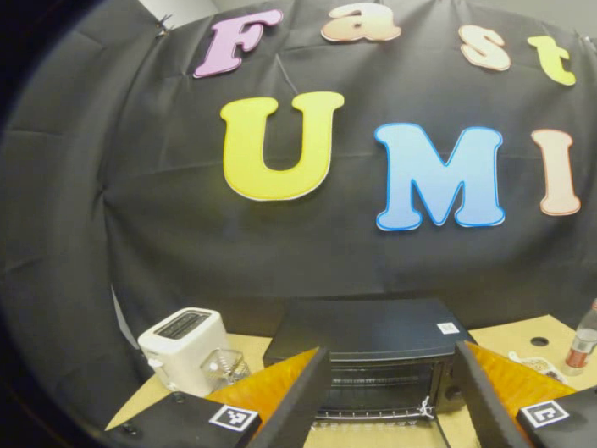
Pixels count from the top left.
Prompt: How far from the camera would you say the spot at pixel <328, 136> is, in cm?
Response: 67.3 cm.

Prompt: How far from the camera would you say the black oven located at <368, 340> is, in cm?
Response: 39.5 cm.

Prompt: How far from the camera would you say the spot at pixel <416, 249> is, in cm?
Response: 64.8 cm.

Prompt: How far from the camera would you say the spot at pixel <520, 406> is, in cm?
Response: 4.8 cm.

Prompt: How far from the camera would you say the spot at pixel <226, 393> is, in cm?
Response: 9.2 cm.

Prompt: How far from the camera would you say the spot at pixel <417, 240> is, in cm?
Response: 64.4 cm.

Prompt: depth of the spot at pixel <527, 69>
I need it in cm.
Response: 50.8 cm.

